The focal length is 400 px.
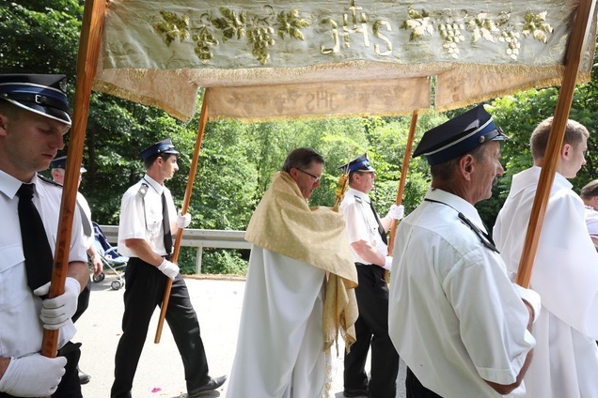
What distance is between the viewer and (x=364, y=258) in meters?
3.76

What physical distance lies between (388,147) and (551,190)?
15.0m

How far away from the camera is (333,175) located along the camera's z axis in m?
17.6

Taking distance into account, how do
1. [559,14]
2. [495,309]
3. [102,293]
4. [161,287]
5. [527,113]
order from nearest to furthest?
1. [495,309]
2. [559,14]
3. [161,287]
4. [102,293]
5. [527,113]

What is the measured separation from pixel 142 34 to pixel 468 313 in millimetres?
1785

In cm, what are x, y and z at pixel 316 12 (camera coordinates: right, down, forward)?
(8, -85, 179)

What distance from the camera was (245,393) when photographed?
2.65m

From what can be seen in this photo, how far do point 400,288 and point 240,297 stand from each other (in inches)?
224

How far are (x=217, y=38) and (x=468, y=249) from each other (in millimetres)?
1401

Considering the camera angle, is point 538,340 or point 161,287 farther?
point 161,287

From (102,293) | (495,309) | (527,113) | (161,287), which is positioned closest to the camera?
(495,309)

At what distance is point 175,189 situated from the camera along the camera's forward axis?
13952mm

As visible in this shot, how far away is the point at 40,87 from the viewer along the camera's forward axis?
1.76 meters

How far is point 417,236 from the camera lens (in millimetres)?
1684

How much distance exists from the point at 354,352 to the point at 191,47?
3231 mm

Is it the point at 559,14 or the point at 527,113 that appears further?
the point at 527,113

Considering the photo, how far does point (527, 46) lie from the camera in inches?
74.3

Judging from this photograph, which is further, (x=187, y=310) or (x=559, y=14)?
(x=187, y=310)

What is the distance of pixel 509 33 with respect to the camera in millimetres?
1867

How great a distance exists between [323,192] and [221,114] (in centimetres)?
1262

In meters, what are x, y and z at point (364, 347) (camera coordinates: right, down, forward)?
(0.64, 1.46, 3.93)

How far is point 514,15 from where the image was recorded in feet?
6.12

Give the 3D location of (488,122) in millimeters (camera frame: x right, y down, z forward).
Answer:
(845, -342, 1758)
